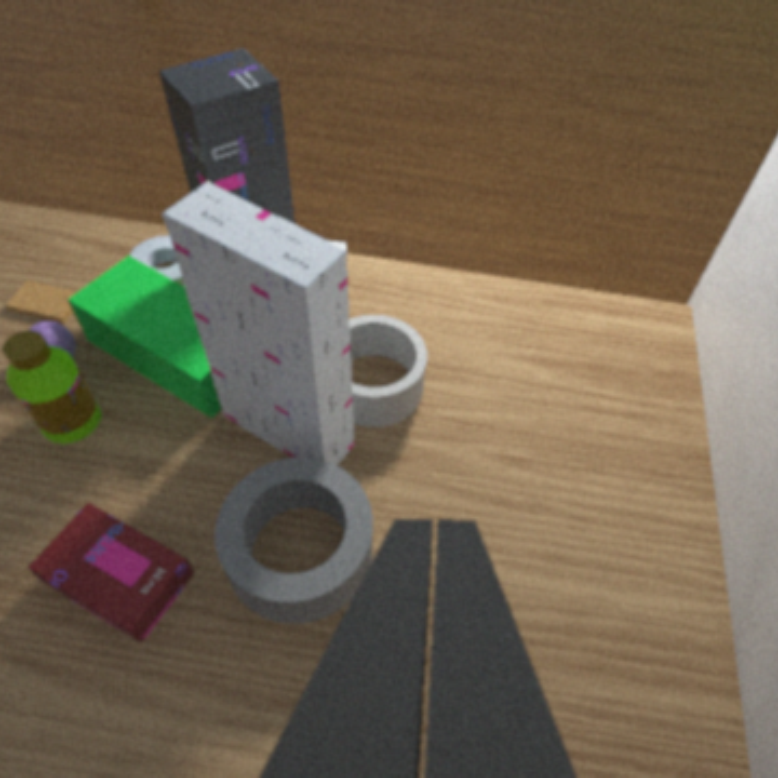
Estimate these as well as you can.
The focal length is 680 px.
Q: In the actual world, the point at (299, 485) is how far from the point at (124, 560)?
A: 136 mm
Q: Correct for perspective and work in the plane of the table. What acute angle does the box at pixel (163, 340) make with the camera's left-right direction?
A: 34°
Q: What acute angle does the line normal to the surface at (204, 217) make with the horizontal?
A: 90°
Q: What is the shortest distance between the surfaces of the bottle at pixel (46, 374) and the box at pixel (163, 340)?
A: 45 mm
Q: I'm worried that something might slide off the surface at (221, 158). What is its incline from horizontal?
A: 90°
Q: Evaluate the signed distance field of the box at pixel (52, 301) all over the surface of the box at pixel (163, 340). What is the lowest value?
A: 35 mm
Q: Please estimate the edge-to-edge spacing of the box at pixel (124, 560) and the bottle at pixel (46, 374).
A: 81 mm
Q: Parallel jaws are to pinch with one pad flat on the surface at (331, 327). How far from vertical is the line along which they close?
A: 90°
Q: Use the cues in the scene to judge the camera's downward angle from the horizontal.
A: 53°
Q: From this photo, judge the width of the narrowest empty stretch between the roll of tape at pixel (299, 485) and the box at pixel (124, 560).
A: 23 mm
